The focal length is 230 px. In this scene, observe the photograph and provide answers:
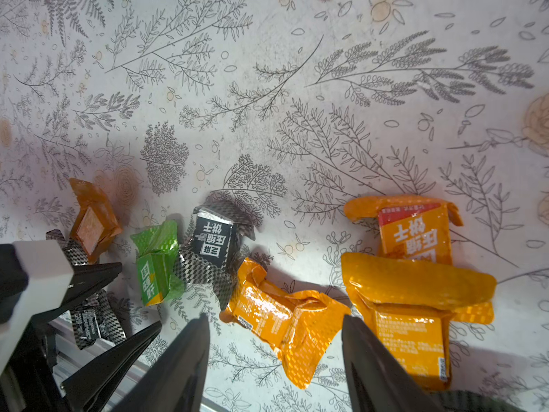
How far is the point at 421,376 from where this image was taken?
0.423 ft

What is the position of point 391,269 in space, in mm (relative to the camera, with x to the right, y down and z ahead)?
(63, 32, 126)

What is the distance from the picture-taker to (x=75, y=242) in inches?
9.91

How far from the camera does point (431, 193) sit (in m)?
0.136

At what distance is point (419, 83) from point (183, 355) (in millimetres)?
168

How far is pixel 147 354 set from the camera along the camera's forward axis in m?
0.252

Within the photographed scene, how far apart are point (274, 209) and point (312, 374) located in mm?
114

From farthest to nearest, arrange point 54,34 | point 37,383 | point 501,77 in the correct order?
point 54,34
point 37,383
point 501,77

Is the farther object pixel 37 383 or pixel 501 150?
pixel 37 383

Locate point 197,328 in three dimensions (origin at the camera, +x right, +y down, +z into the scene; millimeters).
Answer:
(-29, 42, 87)

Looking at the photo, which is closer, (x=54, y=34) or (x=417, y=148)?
(x=417, y=148)

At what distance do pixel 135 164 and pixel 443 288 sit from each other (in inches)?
10.30

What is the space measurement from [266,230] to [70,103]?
0.274 m

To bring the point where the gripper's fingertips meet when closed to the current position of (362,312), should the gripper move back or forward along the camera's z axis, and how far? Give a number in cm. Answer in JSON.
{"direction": "forward", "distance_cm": 4.6}

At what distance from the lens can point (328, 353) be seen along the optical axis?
0.171m

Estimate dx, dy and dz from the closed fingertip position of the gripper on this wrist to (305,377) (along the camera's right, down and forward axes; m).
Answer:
(0.023, 0.066, 0.073)

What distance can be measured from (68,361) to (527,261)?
1.598 feet

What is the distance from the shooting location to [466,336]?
0.136 meters

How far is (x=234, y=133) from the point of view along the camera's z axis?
0.599ft

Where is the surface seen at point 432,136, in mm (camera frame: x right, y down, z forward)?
(90, -37, 133)

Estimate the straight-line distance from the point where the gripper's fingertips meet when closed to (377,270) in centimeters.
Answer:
6.9

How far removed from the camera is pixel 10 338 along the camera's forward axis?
0.457 ft

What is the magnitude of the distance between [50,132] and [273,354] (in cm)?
35.2

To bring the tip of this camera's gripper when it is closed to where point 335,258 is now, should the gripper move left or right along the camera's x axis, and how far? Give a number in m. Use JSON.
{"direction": "right", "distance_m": 0.042}

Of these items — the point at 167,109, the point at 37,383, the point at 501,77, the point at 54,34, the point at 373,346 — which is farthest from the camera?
the point at 54,34

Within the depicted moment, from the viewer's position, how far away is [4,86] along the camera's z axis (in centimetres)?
31.7
